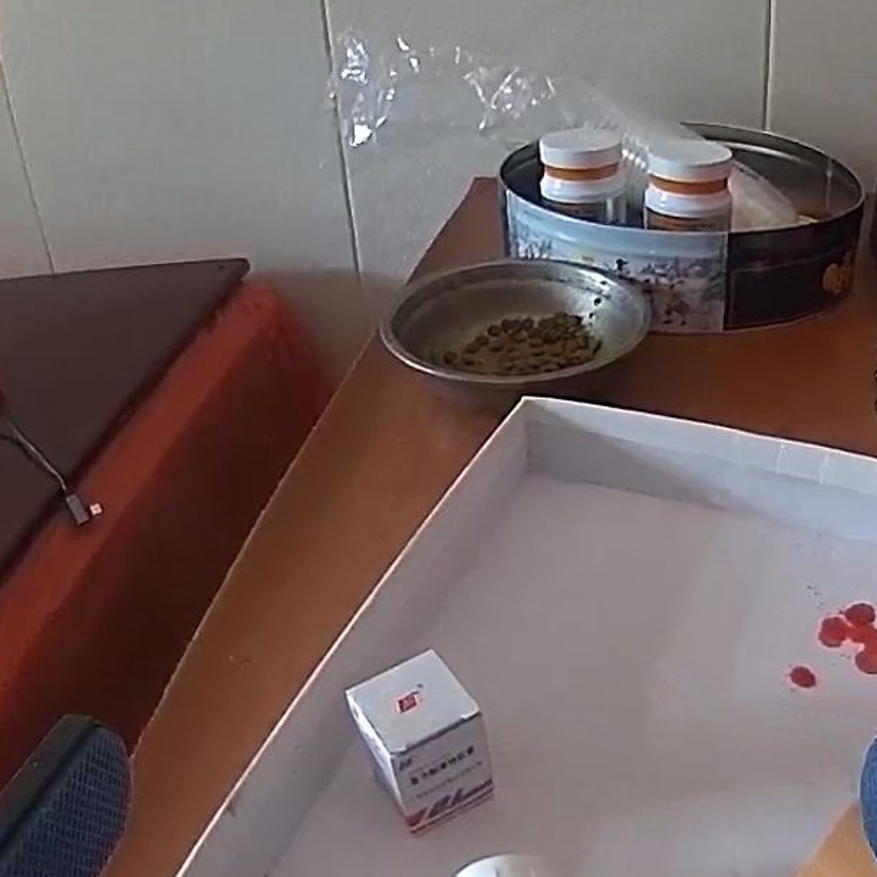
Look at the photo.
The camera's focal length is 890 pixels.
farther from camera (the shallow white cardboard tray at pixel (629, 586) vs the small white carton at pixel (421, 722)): The shallow white cardboard tray.
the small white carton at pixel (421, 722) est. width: 35 millimeters.
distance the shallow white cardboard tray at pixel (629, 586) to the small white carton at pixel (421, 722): 137 millimeters.
